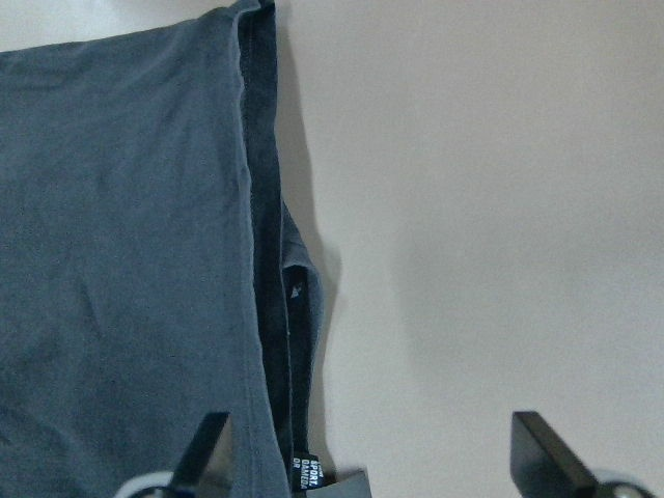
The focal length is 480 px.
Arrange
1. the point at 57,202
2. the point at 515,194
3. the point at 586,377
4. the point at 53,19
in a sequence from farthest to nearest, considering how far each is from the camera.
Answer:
the point at 53,19 > the point at 57,202 > the point at 515,194 > the point at 586,377

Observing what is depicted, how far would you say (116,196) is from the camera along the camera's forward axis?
1.002ft

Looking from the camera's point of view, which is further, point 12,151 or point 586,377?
point 12,151

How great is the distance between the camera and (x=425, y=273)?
0.265 metres

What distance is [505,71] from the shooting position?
0.294 meters

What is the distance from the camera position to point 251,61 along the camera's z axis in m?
0.311

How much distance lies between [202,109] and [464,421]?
237 mm

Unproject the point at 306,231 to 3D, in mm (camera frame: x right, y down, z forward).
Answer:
(-16, -9, 283)

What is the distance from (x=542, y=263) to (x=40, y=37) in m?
0.387

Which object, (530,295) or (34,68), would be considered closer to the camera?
(530,295)

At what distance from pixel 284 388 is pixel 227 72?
197 millimetres

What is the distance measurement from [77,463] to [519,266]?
0.884 ft

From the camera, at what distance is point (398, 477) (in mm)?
237

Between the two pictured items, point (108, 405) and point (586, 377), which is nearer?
point (586, 377)

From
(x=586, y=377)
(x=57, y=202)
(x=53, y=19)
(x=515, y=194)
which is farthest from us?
(x=53, y=19)

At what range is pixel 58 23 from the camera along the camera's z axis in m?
0.362

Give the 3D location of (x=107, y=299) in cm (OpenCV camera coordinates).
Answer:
(-13.6, 3.1, 28.9)

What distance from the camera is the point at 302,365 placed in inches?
10.27

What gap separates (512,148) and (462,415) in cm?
15.1

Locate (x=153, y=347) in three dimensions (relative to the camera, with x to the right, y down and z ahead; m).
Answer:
(-0.105, 0.058, 0.278)

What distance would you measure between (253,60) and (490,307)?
21.2cm

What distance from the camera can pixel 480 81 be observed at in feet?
0.967

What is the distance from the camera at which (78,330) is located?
28.7 centimetres
